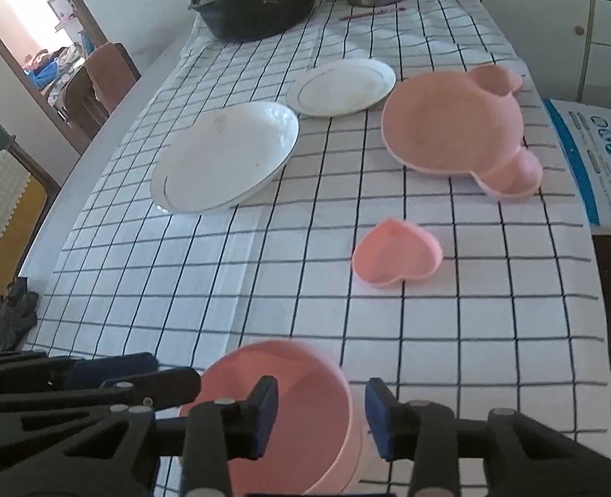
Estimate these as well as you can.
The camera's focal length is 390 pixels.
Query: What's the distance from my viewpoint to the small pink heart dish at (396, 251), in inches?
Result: The small pink heart dish at (396, 251) sits about 13.6 inches away.
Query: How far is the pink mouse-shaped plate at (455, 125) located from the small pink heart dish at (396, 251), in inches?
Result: roughly 7.7 inches
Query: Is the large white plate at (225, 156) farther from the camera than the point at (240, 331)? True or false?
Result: True
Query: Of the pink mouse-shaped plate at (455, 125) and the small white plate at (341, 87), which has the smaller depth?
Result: Going with the pink mouse-shaped plate.
